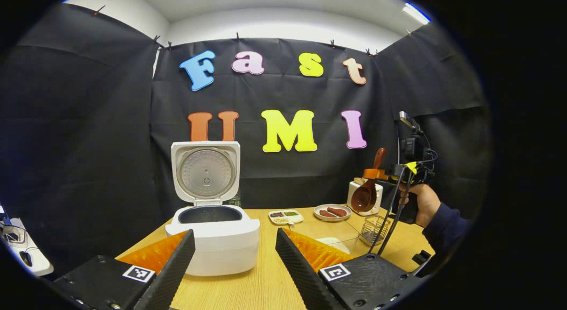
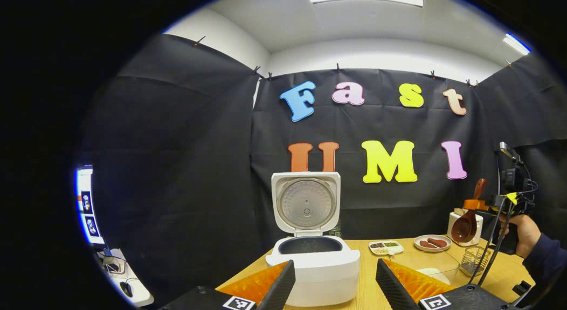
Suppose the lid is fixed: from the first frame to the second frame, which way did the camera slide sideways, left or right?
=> left
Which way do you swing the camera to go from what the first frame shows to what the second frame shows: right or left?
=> left
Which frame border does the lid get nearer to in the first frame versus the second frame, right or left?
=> left
